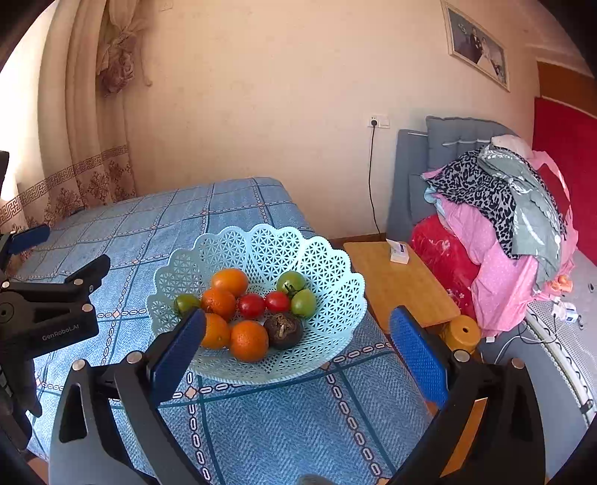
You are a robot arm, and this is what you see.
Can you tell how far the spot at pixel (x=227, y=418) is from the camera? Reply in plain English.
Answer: The spot at pixel (x=227, y=418) sits about 0.143 m away.
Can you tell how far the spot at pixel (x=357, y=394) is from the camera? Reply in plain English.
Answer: The spot at pixel (x=357, y=394) sits about 0.163 m away.
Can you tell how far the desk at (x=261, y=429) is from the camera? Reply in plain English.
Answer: The desk at (x=261, y=429) sits about 0.138 m away.
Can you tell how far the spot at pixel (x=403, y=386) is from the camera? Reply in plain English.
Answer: The spot at pixel (x=403, y=386) sits about 0.163 m away.
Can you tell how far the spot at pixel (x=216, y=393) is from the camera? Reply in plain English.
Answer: The spot at pixel (x=216, y=393) sits about 0.162 m away.
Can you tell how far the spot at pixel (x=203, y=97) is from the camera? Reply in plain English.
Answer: The spot at pixel (x=203, y=97) sits about 0.992 m away.
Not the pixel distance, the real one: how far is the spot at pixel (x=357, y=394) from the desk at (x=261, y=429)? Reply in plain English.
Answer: Around 0.086 m.
